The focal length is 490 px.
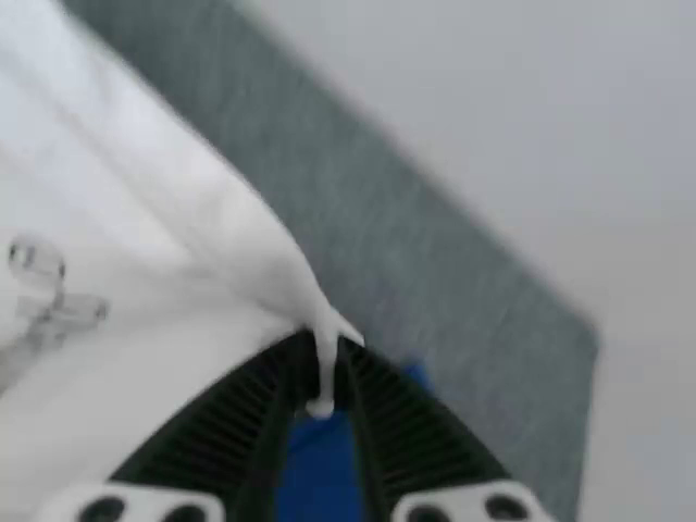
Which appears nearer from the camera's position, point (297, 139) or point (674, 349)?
point (297, 139)

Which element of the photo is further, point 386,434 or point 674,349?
point 674,349

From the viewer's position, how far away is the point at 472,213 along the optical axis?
0.547m

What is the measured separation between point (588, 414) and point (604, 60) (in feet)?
1.301

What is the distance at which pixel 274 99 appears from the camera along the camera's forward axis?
1.382ft

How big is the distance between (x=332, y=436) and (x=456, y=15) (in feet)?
1.122

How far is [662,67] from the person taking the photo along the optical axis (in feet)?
1.256

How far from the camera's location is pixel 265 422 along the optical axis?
9.6cm

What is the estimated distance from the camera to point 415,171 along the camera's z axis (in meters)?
0.508

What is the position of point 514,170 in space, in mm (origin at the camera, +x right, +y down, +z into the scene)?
(157, -92, 496)

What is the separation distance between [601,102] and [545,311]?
254 millimetres

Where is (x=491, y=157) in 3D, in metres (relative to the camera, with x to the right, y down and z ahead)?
(0.132, -0.105, 0.493)

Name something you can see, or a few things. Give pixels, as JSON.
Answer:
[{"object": "shirt", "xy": [163, 250]}]

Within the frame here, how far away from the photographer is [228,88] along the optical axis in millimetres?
396

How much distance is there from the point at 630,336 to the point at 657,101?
31.2 cm

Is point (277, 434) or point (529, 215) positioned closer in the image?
point (277, 434)

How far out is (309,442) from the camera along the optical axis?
35.0cm

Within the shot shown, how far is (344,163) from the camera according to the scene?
450 mm
